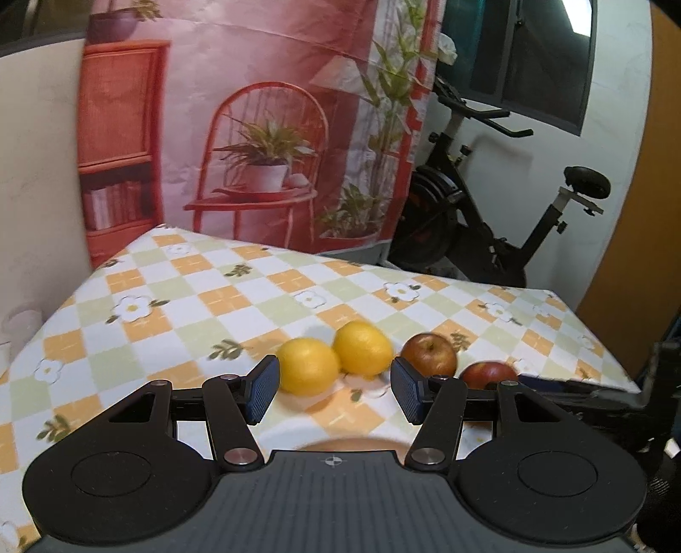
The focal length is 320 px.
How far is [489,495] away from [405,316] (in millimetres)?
404

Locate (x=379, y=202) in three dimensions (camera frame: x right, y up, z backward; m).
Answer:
(0.183, 0.351, -1.280)

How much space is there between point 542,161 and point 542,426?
1.552 m

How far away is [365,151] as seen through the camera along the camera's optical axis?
3.585 ft

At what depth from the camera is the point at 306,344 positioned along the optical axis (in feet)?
0.921

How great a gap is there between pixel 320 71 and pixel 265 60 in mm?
191

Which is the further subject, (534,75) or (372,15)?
(534,75)

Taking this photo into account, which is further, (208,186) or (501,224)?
(501,224)

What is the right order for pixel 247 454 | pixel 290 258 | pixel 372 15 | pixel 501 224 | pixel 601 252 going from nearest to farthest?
pixel 247 454 < pixel 290 258 < pixel 372 15 < pixel 601 252 < pixel 501 224

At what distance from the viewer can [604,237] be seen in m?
1.022

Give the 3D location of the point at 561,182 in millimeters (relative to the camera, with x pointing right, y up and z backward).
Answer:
(1027, 475, -1115)

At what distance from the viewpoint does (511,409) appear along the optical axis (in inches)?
2.91

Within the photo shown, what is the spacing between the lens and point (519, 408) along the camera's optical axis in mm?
81

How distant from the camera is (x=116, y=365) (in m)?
0.264

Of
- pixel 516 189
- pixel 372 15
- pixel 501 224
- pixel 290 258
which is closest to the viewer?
pixel 290 258

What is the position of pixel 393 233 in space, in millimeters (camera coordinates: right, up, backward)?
(292, 268, -1552)

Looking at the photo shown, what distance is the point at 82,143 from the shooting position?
0.482m

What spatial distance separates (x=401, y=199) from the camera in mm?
1354

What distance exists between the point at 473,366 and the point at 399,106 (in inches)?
43.73

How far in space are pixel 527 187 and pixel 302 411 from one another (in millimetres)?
1473

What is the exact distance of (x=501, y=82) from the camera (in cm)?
126.4

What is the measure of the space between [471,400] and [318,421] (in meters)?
0.207

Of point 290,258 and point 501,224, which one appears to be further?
point 501,224
